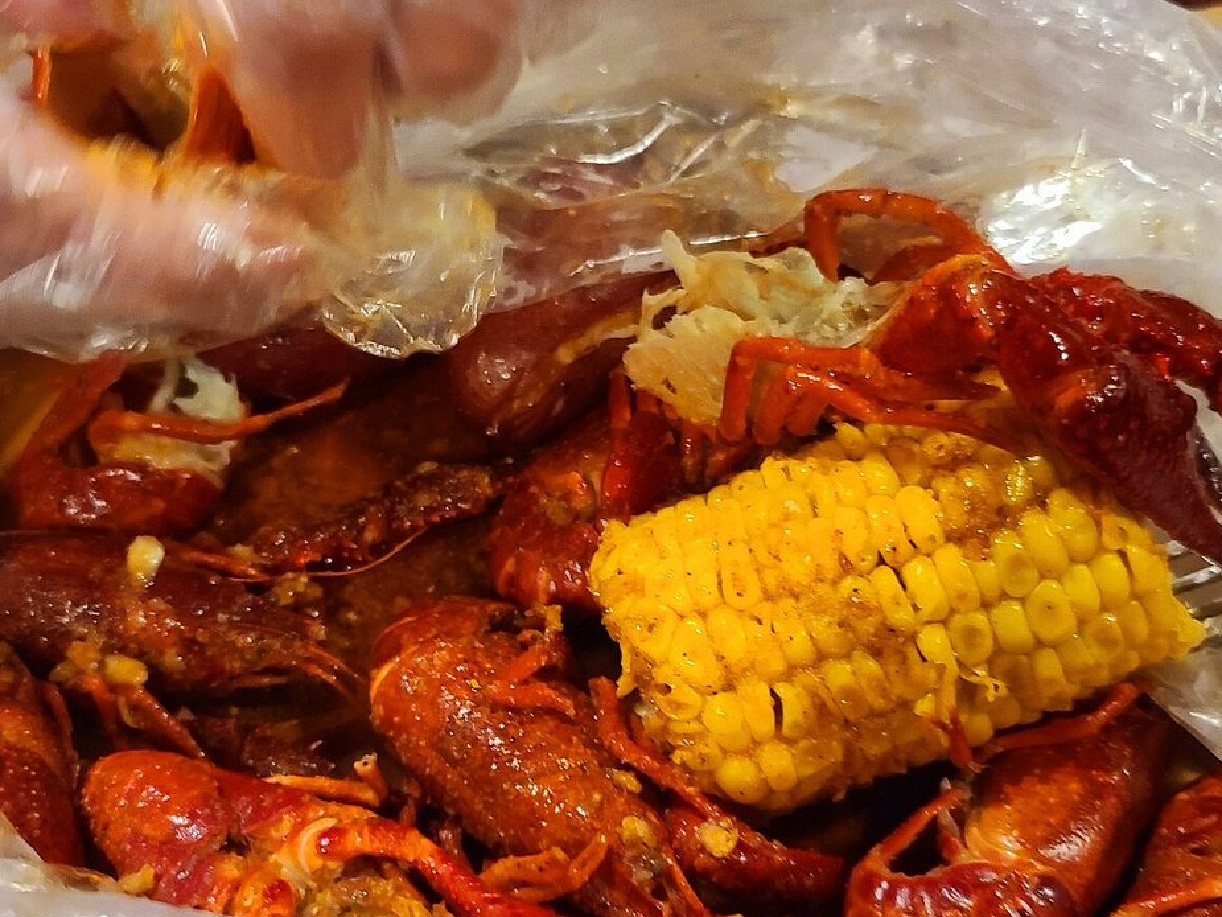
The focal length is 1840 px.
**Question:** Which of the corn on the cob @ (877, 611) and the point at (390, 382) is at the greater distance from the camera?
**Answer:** the point at (390, 382)

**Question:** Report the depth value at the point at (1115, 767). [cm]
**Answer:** about 25.1 cm

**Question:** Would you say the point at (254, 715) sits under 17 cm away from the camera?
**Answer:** nope

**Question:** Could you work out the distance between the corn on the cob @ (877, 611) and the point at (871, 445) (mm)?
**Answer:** about 24 mm

